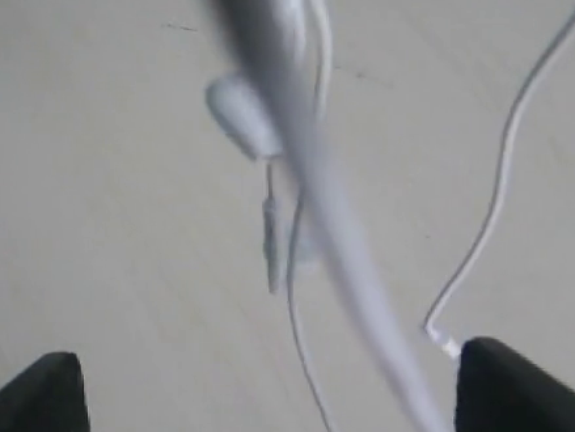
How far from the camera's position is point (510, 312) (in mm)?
382

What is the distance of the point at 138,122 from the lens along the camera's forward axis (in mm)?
453

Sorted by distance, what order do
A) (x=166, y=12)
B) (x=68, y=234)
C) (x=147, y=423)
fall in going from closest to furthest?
(x=147, y=423) < (x=68, y=234) < (x=166, y=12)

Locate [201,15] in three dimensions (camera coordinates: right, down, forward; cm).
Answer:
(-6.6, -15.3, 49.0)

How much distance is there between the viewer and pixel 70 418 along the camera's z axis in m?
0.109

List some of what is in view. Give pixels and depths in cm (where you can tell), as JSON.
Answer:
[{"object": "earbud", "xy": [242, 114]}, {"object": "plug", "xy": [273, 246], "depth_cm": 40.8}]

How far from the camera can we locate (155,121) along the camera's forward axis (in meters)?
0.453

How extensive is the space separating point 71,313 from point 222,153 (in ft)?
0.468

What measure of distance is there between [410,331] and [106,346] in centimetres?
18.2

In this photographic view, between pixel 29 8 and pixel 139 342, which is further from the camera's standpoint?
pixel 29 8

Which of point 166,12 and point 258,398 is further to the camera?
point 166,12

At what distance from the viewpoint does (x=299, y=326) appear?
1.266 feet

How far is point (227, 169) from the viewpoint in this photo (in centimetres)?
43.3

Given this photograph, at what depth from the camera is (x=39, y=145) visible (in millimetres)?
450

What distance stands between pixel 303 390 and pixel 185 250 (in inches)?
4.51

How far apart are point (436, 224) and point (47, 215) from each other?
0.834 feet

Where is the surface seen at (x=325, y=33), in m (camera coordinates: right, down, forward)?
(0.028, -0.134, 0.474)

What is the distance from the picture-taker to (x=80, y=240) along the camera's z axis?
0.418m
